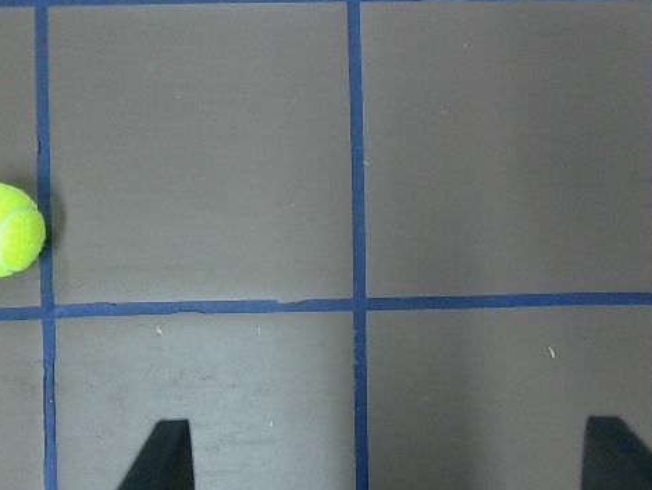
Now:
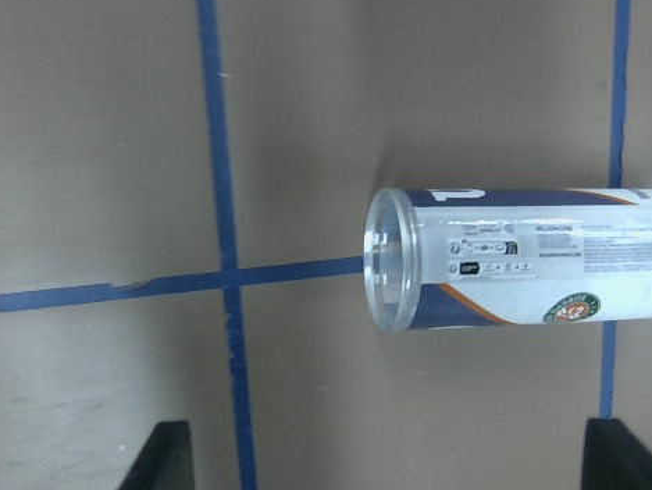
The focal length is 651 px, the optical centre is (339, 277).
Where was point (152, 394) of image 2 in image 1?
[296, 385]
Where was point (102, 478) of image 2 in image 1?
[254, 445]
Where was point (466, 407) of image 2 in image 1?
[539, 427]
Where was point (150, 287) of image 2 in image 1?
[302, 305]
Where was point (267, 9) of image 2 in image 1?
[398, 121]
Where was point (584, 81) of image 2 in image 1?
[635, 175]
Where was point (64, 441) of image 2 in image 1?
[231, 413]
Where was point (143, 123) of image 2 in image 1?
[310, 192]
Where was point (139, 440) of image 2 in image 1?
[283, 420]
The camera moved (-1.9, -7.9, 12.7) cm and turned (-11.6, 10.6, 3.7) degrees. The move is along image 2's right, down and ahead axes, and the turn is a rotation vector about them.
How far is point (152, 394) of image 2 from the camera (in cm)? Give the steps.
Same point in image 1: (296, 385)
Lens distortion: small
With the camera's turn undone = (296, 385) rotated by (11.6, -10.6, -3.7) degrees = (176, 260)
Parallax in y = 260 − 394 = -134 px
Pixels from centre = 260 − 277 = -17 px
Depth = (focal length × move down − pixels from centre × move ahead) ÷ parallax = (651 × (-7.9) − (-17) × 12.7) ÷ (-134) = (-5142.9 − (-215.9)) ÷ (-134) = -4927 ÷ (-134) = 36.8 cm
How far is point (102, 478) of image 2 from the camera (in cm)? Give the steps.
Same point in image 1: (254, 445)
Lens distortion: small
With the camera's turn undone = (254, 445) rotated by (11.6, -10.6, -3.7) degrees = (139, 322)
Parallax in y = 322 − 478 = -156 px
Pixels from centre = 322 − 277 = 45 px
Depth = (focal length × move down − pixels from centre × move ahead) ÷ parallax = (651 × (-7.9) − 45 × 12.7) ÷ (-156) = (-5142.9 − 571.5) ÷ (-156) = -5714.4 ÷ (-156) = 36.6 cm
